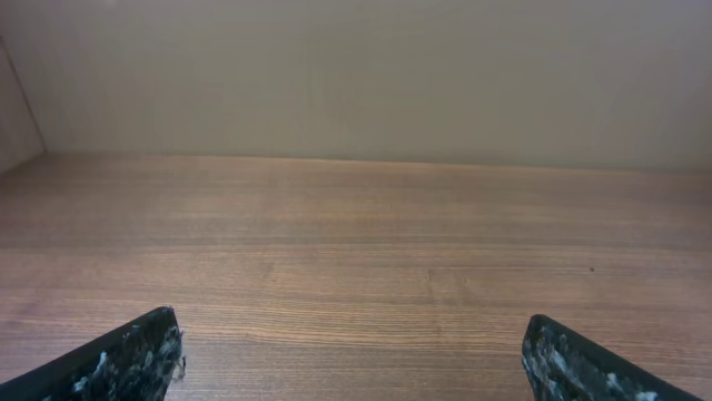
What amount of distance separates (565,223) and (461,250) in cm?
16.5

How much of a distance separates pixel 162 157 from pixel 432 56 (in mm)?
479

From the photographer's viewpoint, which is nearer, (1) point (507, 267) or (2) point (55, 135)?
(1) point (507, 267)

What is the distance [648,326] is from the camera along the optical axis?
0.320 metres

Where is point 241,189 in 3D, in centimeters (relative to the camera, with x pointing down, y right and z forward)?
(-1.7, -16.6, 52.3)

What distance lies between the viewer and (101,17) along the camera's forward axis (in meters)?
0.537

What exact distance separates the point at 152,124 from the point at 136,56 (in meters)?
0.110

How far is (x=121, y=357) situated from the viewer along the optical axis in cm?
7.2

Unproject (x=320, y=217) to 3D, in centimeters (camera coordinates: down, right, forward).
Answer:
(2.1, -4.6, 46.5)

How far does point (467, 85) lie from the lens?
57.6cm

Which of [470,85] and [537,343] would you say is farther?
[470,85]

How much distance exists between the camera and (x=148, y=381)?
82 mm

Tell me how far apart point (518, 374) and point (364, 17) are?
0.493 m

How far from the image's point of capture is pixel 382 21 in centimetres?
53.3

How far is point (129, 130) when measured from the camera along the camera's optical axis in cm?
62.3

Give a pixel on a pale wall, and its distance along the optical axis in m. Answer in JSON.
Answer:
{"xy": [356, 67], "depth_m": 0.566}

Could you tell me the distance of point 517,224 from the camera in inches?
18.29

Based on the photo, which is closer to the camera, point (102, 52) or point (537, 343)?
point (537, 343)
